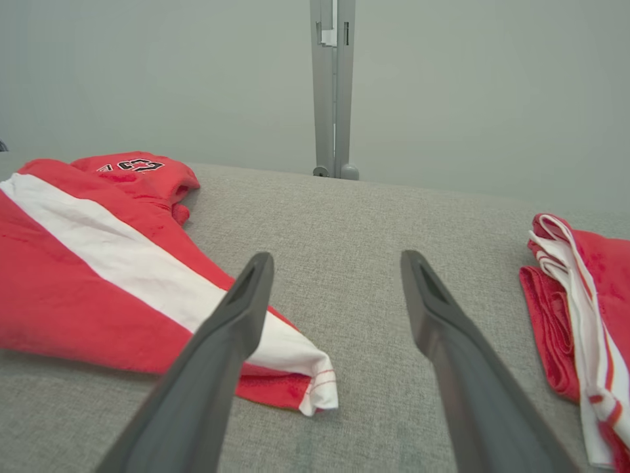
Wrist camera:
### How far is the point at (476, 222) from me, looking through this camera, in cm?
28.8 cm

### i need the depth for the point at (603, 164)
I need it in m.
0.515 m

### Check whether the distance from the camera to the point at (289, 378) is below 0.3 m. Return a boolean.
True

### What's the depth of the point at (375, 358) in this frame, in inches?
7.3 in

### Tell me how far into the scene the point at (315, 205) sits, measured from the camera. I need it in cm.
31.1 cm

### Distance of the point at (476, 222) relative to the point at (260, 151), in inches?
19.3 in

